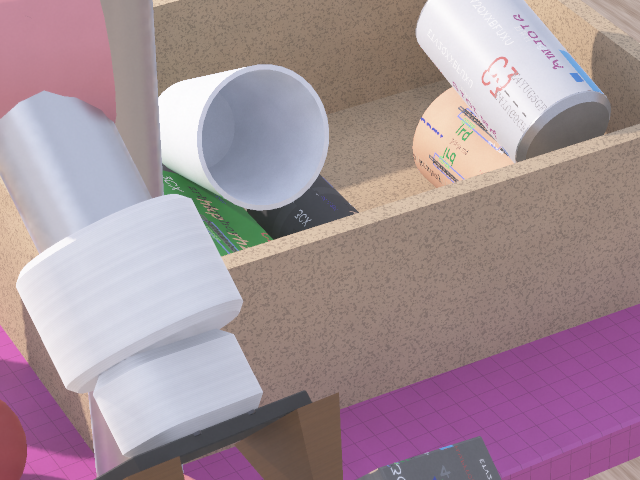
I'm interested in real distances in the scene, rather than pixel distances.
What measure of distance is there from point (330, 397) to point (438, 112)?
62.7 cm

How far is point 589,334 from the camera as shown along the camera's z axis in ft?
4.533

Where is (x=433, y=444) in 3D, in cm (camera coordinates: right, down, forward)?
(6.3, 11.4, 130.0)

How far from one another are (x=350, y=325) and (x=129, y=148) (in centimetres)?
28.3

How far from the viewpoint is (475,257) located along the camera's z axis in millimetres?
1321

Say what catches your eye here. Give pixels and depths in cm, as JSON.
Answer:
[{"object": "cup", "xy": [246, 134], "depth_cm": 140.7}]

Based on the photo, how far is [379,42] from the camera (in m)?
1.585

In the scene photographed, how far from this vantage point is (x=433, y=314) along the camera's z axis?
132.7 centimetres

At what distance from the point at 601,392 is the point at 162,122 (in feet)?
0.986

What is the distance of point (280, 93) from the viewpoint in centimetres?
135.8

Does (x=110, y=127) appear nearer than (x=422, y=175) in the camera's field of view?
Yes

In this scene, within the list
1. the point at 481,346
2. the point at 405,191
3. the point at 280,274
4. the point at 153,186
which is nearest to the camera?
the point at 153,186

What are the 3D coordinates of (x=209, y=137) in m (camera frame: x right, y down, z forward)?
(-0.067, -0.062, 1.412)

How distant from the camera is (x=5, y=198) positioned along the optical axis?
1313 millimetres

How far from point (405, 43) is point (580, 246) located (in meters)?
0.292

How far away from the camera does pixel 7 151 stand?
813mm

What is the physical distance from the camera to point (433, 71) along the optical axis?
1621mm

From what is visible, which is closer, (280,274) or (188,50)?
(280,274)
